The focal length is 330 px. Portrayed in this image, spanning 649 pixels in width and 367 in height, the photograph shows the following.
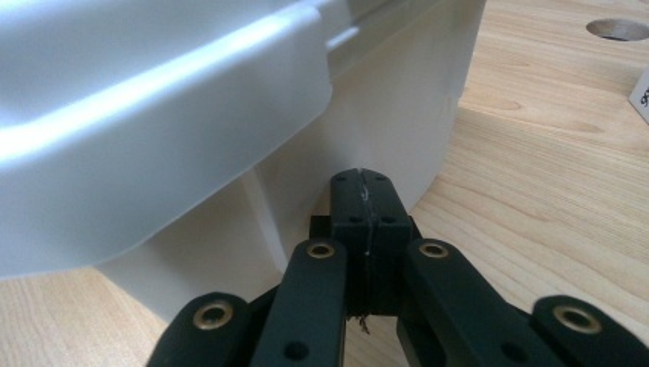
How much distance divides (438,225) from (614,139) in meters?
0.136

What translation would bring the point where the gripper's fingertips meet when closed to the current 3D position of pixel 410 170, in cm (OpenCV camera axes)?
(3.6, -1.5, 5.7)

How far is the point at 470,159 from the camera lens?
0.209 metres

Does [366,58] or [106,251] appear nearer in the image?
[106,251]

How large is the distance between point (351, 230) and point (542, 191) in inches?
6.28

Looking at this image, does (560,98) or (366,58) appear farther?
(560,98)

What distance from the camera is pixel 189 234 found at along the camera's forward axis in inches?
2.82

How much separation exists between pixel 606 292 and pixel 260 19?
0.179 m

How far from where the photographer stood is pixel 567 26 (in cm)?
31.9

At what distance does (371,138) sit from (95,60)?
8.3 cm

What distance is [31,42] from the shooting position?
42 millimetres

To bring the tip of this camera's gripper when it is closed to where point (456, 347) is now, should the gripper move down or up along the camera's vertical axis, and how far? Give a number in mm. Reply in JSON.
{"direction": "down", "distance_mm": 18}

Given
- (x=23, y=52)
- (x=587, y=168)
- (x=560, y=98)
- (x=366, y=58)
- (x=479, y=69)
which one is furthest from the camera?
(x=479, y=69)

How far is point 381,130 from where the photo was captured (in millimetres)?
119

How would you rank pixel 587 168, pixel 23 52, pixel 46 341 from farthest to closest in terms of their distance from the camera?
pixel 587 168 > pixel 46 341 > pixel 23 52

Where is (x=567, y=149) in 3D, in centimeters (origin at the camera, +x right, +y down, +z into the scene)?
(15.3, -2.2, 20.7)

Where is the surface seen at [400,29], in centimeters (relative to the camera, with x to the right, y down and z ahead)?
(2.1, -4.2, 9.0)

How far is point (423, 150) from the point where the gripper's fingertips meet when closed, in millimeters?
77

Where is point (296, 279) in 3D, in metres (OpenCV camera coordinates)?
(-0.005, 0.018, 0.065)

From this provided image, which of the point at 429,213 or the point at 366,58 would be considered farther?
the point at 429,213

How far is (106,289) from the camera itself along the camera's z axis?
6.77 inches

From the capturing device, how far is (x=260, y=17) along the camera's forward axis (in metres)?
0.060

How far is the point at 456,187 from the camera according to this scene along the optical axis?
0.640 feet

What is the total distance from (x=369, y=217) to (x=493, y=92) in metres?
0.227

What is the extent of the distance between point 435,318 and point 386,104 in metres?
0.072

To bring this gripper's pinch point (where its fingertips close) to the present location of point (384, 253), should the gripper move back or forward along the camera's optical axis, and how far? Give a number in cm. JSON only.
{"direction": "back", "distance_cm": 3.3}

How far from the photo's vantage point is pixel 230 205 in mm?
75
